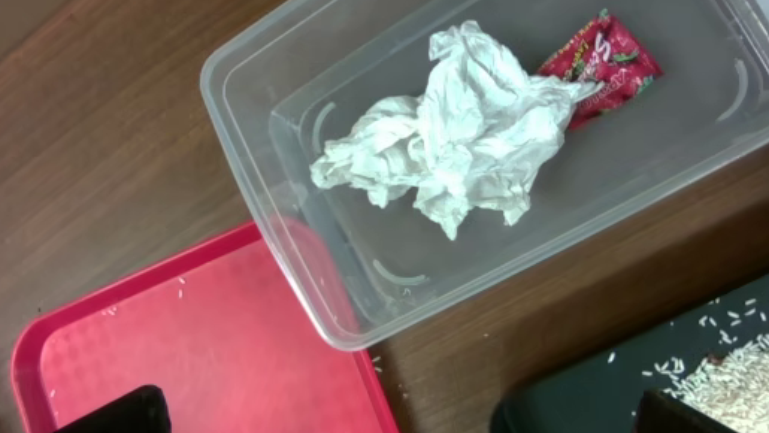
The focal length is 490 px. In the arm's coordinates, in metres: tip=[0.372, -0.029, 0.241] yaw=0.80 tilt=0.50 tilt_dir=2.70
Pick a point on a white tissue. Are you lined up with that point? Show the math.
White tissue: at (459, 142)
Spot straight below the gripper: (464, 298)
Error right in the picture ≈ -0.001 m
Error up in the picture ≈ 0.101 m
Picture right, in the arm's axes = (cos(yaw), sin(yaw)) = (cos(0.80), sin(0.80)) = (0.697, 0.717)
Picture up, in the arm's axes = (-sin(yaw), cos(yaw)) = (-0.717, 0.697)
Move = error right × picture right + error up × picture up = -0.001 × (0.697, 0.717) + 0.101 × (-0.717, 0.697) = (-0.073, 0.070) m
New position = tip + move = (0.372, -0.029) + (-0.073, 0.070) = (0.299, 0.041) m
Distance to move = √((-0.073)² + 0.070²) = 0.101 m
Lined up (within 0.02 m)? 0.101 ≥ 0.02, so no
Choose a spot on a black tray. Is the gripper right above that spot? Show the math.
Black tray: at (559, 421)
Spot straight below the gripper: (464, 298)
Error right in the picture ≈ 0.064 m
Error up in the picture ≈ -0.082 m
Picture right, in the arm's axes = (cos(yaw), sin(yaw)) = (cos(0.80), sin(0.80)) = (0.697, 0.717)
Picture up, in the arm's axes = (-sin(yaw), cos(yaw)) = (-0.717, 0.697)
Move = error right × picture right + error up × picture up = 0.064 × (0.697, 0.717) + (-0.082) × (-0.717, 0.697) = (0.103, -0.011) m
New position = tip + move = (0.372, -0.029) + (0.103, -0.011) = (0.475, -0.040) m
Distance to move = √(0.103² + (-0.011)²) = 0.104 m
Lined up (within 0.02 m)? 0.104 ≥ 0.02, so no
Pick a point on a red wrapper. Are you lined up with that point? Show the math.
Red wrapper: at (605, 57)
Spot straight below the gripper: (464, 298)
Error right in the picture ≈ 0.091 m
Error up in the picture ≈ 0.156 m
Picture right, in the arm's axes = (cos(yaw), sin(yaw)) = (cos(0.80), sin(0.80)) = (0.697, 0.717)
Picture up, in the arm's axes = (-sin(yaw), cos(yaw)) = (-0.717, 0.697)
Move = error right × picture right + error up × picture up = 0.091 × (0.697, 0.717) + 0.156 × (-0.717, 0.697) = (-0.048, 0.174) m
New position = tip + move = (0.372, -0.029) + (-0.048, 0.174) = (0.324, 0.145) m
Distance to move = √((-0.048)² + 0.174²) = 0.180 m
Lined up (within 0.02 m)? 0.180 ≥ 0.02, so no
